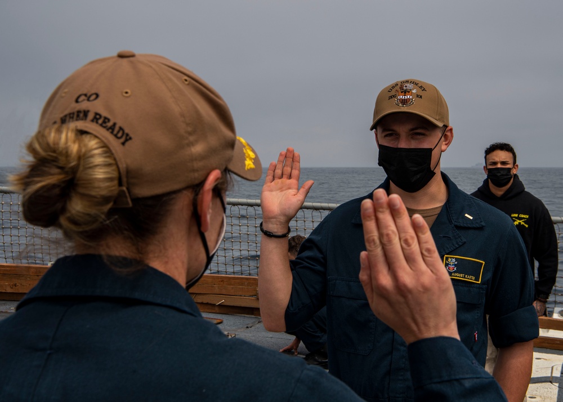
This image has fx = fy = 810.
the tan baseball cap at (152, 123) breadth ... 0.16 metres
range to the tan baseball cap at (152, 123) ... 0.84 metres
